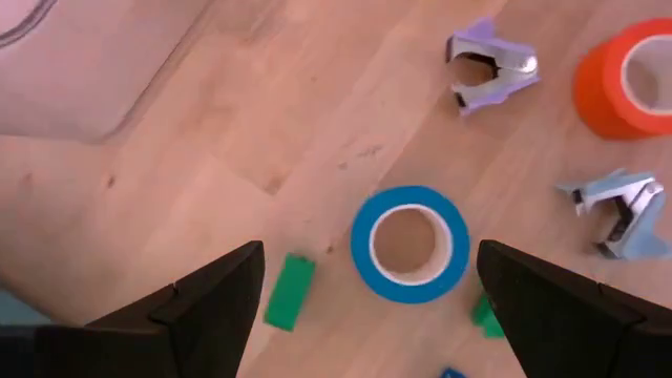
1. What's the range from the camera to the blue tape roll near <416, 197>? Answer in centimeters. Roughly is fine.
18
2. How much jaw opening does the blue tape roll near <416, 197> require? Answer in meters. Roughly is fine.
0.06
